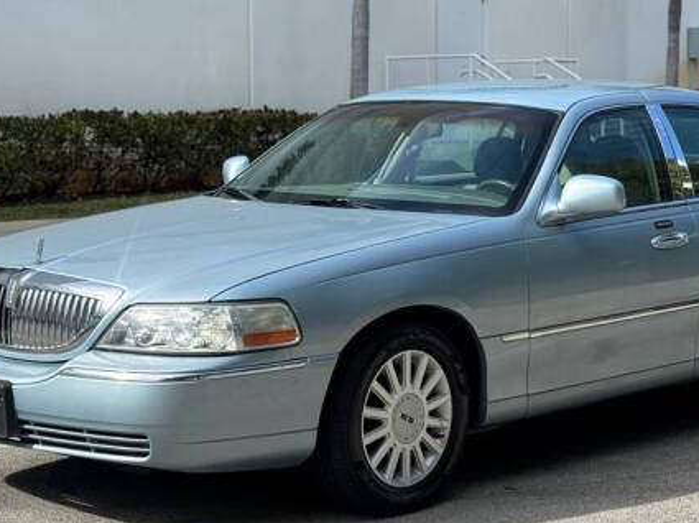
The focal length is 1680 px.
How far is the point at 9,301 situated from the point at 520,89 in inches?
100

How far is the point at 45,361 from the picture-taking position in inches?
228

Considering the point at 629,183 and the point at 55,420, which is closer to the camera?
the point at 55,420

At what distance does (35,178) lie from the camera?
1996 centimetres

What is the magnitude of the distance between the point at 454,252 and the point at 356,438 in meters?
0.80

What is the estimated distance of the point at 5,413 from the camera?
5.81 m

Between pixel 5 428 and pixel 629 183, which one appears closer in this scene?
pixel 5 428

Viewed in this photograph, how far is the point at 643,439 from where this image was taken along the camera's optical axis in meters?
7.42

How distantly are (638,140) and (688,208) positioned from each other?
0.36 meters

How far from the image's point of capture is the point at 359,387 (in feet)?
19.1

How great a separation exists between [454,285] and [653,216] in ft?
4.25

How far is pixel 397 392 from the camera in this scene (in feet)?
19.6

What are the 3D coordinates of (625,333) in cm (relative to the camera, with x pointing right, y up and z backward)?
(112, -29, -676)

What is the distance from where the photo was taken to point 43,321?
586cm

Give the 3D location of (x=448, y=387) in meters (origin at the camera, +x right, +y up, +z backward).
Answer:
(0.36, -0.46, -6.14)

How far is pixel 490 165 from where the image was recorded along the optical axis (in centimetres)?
677

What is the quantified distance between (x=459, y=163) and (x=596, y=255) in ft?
2.24

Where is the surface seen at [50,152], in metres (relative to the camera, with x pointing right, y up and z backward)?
(-3.53, 1.29, -20.00)

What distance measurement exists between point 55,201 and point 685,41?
1440 centimetres

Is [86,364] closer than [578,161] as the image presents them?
Yes

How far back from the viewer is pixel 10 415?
19.0 ft
